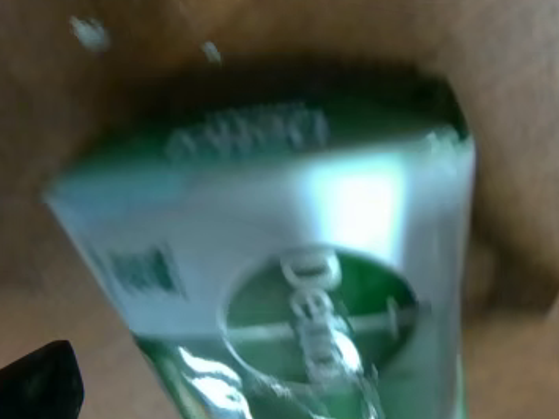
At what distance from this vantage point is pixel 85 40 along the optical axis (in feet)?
0.266

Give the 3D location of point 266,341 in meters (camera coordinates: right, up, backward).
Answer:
(-0.002, -0.019, -0.075)

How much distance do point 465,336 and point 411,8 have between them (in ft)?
0.241

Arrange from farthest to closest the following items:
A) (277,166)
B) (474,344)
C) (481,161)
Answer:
(474,344), (481,161), (277,166)

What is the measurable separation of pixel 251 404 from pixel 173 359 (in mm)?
14

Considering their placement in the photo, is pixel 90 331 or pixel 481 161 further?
pixel 90 331

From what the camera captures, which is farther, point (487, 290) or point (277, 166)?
point (487, 290)

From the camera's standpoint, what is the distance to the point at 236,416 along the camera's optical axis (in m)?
0.086

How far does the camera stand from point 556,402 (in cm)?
12.2

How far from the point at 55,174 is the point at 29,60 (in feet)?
0.072

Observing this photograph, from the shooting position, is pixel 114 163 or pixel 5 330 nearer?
pixel 114 163

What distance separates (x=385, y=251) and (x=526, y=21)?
1.57 inches

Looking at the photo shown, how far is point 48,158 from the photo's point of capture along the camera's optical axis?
0.314ft

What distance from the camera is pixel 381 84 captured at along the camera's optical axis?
0.259 ft

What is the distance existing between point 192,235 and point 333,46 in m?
0.035

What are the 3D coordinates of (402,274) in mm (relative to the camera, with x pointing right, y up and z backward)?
(17, -9, -68)

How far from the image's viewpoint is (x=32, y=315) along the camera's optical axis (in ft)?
0.407

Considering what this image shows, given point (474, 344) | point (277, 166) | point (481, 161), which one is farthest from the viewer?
point (474, 344)

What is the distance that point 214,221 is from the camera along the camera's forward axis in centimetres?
6.6

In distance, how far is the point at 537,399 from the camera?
0.401 feet

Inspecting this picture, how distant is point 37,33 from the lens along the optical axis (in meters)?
0.082

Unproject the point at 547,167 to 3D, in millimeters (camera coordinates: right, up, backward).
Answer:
(46, 7, -84)

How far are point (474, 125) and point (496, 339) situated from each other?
0.055 meters
